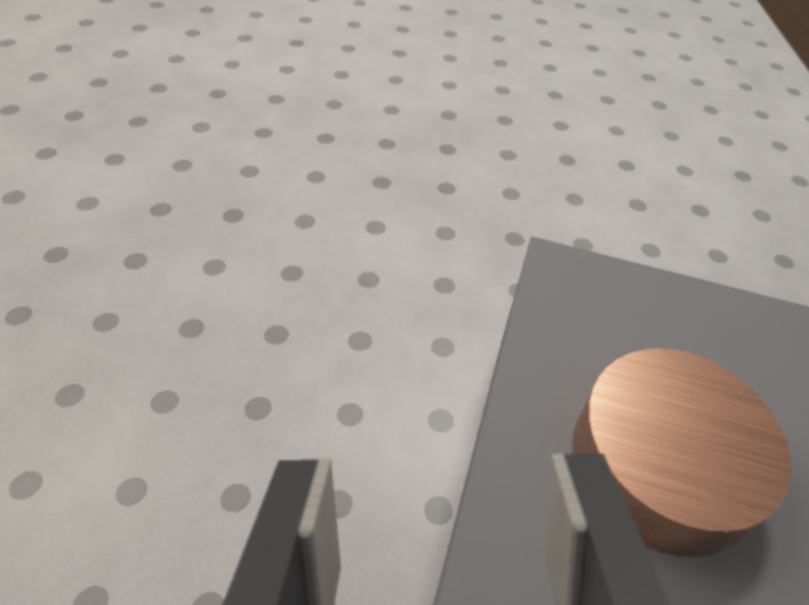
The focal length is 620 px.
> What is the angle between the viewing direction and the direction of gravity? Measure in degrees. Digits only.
40
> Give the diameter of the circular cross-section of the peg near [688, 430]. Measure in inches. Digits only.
1.8
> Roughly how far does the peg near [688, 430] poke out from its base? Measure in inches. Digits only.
0.6
